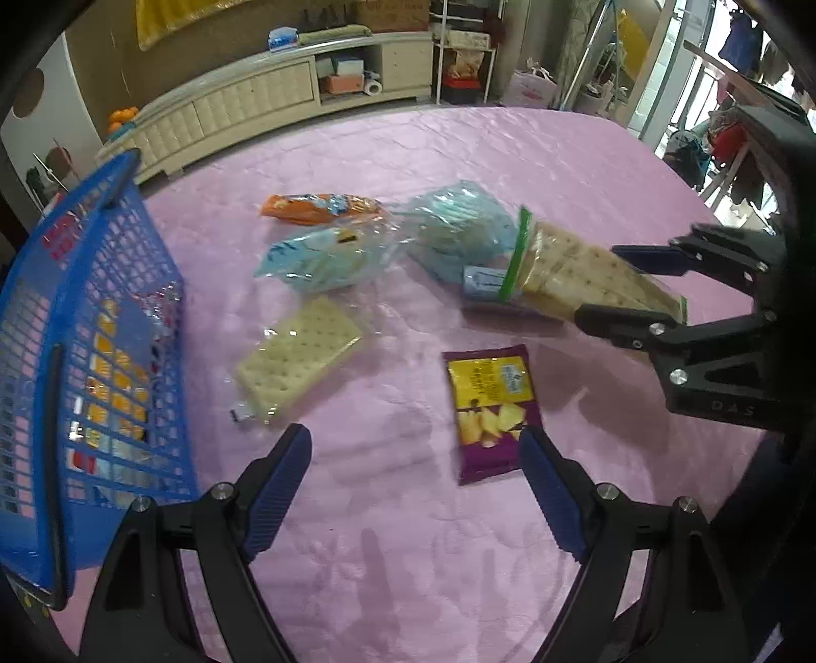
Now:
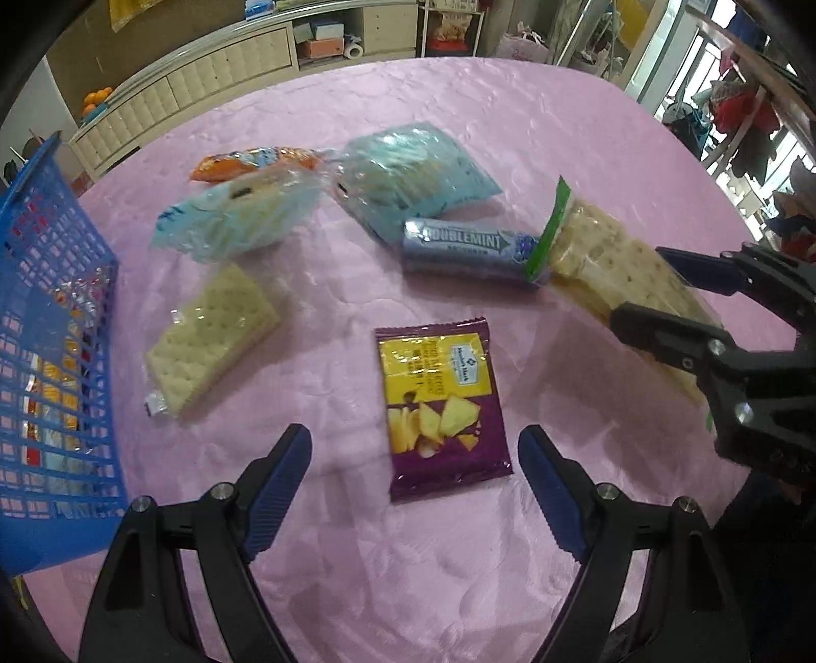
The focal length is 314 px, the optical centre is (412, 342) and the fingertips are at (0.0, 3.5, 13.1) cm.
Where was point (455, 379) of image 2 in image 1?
[506, 389]
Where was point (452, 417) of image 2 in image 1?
[505, 417]
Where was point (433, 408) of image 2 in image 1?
[492, 411]
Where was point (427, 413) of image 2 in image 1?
[487, 414]
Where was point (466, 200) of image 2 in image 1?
[506, 250]
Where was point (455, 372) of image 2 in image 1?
[505, 384]
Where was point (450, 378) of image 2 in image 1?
[502, 388]
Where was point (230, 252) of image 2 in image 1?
[329, 286]
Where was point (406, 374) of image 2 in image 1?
[470, 386]
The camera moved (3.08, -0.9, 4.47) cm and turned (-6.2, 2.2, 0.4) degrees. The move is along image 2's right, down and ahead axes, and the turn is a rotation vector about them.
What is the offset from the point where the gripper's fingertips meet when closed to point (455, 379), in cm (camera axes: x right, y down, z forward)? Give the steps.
In image 1: (506, 389)
Lens distortion: too large to triangulate
Depth by eye ≈ 13.8 cm
Right of the camera = (x - centre x) * depth / focal length = (455 - 412) * 13.8 / 314 = 1.9 cm
Down from the camera = (y - centre y) * depth / focal length = (379 - 342) * 13.8 / 314 = 1.6 cm
From the fingertips = (right, down, depth) - fingertips = (1.9, 1.6, 13.8) - (0.0, 3.5, 13.1) = (1.9, -1.9, 0.7) cm
If I closed now, would that point be between the fingertips? maybe
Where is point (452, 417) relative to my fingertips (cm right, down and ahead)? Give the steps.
In image 1: (505, 417)
Lens distortion: too large to triangulate
Depth by eye ≈ 13.2 cm
Right of the camera = (x - centre x) * depth / focal length = (452 - 412) * 13.2 / 314 = 1.7 cm
Down from the camera = (y - centre y) * depth / focal length = (417 - 342) * 13.2 / 314 = 3.2 cm
From the fingertips = (right, down, depth) - fingertips = (1.7, 3.2, 13.2) - (0.0, 3.5, 13.1) = (1.7, -0.3, 0.1) cm
If I closed now, would that point be between the fingertips? yes
